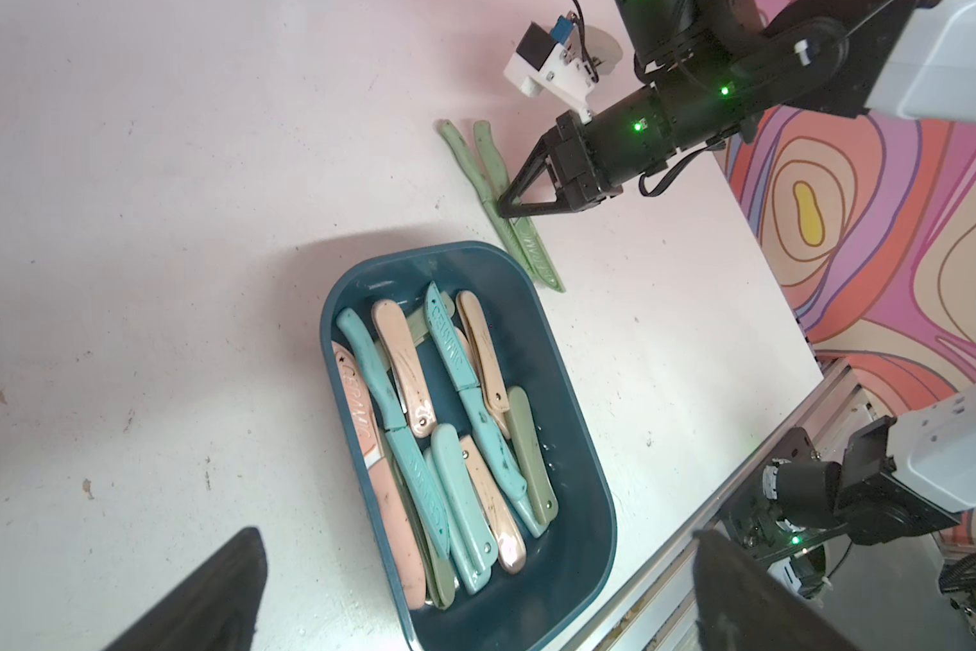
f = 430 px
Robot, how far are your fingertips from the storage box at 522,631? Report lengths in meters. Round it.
Estimated at 0.22 meters.
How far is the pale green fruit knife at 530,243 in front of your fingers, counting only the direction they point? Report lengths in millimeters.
339 millimeters along the approach axis.
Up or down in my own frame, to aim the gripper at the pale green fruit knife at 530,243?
The gripper should go down.
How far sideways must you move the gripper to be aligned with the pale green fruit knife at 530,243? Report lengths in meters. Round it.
My estimate is 0.06 meters right.
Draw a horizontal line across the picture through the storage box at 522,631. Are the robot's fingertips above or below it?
The robot's fingertips appear above the storage box at 522,631 in the picture.
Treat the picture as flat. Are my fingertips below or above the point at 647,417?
The fingertips appear below the point at 647,417 in the picture.
